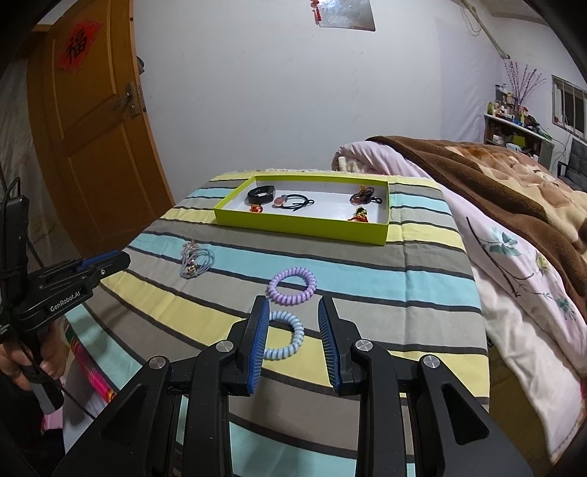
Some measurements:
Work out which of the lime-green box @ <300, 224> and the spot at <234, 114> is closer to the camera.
lime-green box @ <300, 224>
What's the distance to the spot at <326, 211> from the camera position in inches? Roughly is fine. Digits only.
15
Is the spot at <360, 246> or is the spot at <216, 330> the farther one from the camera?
spot at <360, 246>
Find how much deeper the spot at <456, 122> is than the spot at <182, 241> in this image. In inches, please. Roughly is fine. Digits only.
38
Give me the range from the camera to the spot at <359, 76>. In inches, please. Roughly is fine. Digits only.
43
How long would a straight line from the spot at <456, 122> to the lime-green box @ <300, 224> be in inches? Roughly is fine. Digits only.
79
